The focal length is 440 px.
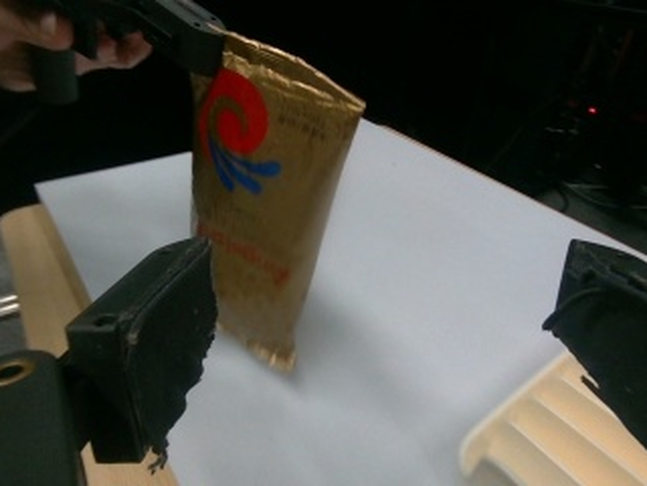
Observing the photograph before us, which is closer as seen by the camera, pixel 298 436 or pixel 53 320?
pixel 298 436

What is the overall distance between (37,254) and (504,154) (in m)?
1.553

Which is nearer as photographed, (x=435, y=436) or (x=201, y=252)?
(x=201, y=252)

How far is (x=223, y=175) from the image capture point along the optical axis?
0.231 metres

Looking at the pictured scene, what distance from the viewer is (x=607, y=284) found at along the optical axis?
0.251ft

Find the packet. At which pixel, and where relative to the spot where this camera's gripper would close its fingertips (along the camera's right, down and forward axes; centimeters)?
(261, 191), offset (-4.4, -3.2, 10.8)

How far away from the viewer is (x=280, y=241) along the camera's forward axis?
9.05 inches

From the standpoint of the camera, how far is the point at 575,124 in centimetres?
177.9

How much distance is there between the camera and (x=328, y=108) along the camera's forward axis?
0.180 metres

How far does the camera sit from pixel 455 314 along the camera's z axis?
1.261 ft

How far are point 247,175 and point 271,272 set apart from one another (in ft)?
0.185

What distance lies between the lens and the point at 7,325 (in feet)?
3.829

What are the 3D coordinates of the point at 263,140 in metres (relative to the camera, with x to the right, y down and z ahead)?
(-0.028, -0.048, 0.206)

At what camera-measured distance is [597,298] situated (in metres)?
0.079

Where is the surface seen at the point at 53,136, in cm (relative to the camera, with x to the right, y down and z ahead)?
(-73.9, -29.1, 122.7)

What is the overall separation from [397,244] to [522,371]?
0.182 meters

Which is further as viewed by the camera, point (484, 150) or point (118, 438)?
point (484, 150)
